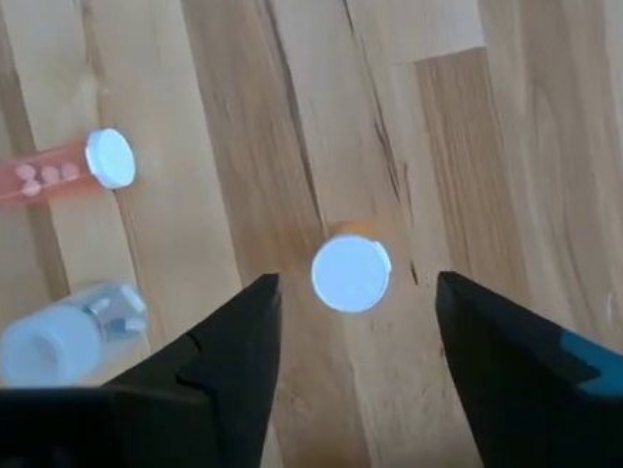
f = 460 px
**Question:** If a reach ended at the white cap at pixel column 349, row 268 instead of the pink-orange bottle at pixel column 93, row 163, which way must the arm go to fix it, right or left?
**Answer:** left

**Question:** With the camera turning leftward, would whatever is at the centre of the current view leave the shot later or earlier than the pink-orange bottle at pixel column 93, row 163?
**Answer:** earlier

